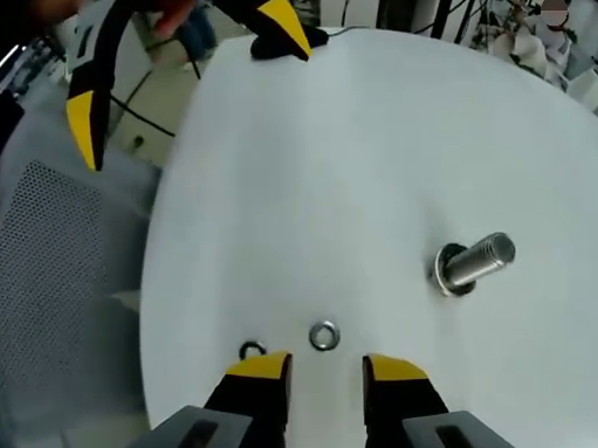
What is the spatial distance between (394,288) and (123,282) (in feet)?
0.685

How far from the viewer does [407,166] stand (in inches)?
7.31

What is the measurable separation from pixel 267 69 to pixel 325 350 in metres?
0.298

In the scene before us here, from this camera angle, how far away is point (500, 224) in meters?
0.158

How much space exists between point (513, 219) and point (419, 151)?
106mm

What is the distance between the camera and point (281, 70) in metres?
0.256

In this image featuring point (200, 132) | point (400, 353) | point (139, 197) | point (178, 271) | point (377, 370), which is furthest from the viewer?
point (200, 132)

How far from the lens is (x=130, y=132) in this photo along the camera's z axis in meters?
1.286

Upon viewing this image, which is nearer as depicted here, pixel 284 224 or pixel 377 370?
pixel 377 370

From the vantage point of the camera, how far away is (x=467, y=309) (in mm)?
135

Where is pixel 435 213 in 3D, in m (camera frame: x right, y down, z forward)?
(0.102, -0.010, 0.167)

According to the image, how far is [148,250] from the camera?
0.577 ft

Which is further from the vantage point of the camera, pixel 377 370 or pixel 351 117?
pixel 351 117

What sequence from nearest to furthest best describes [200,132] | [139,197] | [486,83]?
[139,197] → [200,132] → [486,83]

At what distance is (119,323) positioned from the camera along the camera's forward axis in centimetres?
15.1

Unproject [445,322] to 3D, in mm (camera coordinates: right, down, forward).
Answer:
(96, 63, 134)

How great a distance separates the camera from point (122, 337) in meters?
0.148

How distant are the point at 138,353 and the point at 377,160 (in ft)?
0.814

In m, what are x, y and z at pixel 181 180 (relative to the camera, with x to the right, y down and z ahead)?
(-0.103, -0.040, 0.200)

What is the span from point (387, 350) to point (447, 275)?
6.0 cm

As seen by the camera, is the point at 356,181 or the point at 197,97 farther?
the point at 197,97

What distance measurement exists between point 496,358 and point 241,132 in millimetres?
282

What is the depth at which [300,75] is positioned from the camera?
0.248 m
